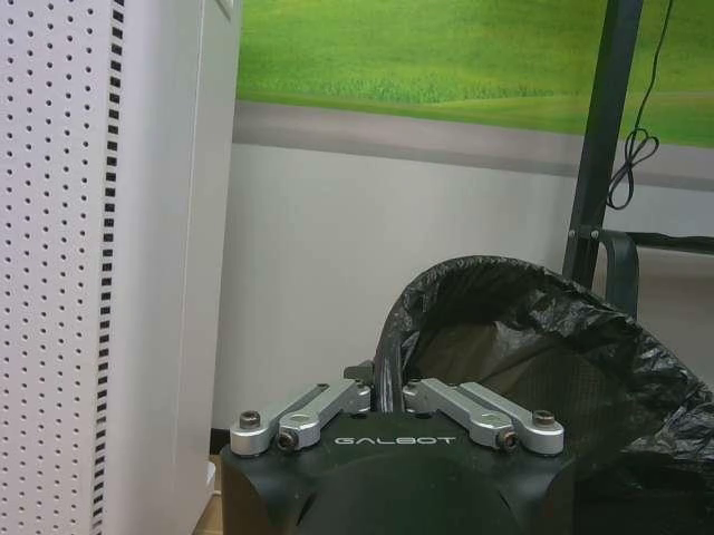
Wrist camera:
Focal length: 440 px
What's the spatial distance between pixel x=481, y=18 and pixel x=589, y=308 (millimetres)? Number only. 794
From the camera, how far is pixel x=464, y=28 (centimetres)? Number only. 87.0
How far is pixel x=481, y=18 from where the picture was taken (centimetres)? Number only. 86.6
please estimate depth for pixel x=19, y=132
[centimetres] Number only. 39.8
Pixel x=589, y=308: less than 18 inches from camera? Yes.
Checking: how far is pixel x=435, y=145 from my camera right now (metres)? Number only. 0.899
